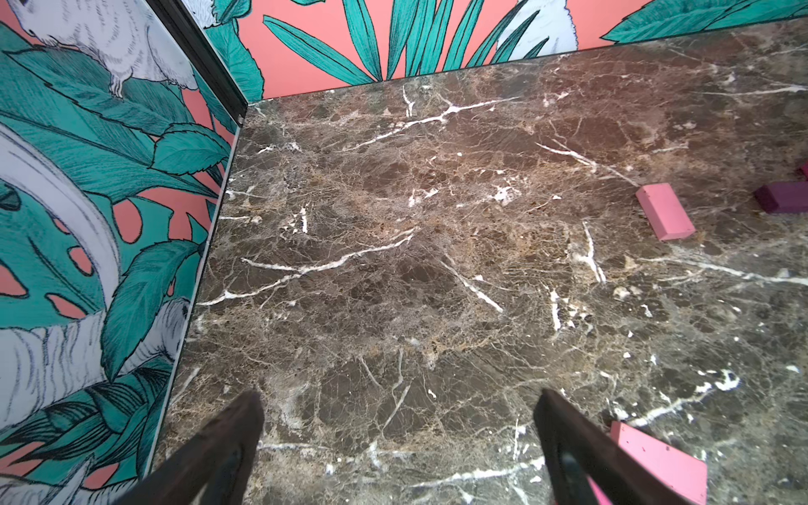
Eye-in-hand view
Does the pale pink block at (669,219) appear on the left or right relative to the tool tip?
right
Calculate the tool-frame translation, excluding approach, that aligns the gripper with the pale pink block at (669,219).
Right 29.7 centimetres, down 2.8 centimetres
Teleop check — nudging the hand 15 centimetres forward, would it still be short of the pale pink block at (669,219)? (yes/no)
Yes
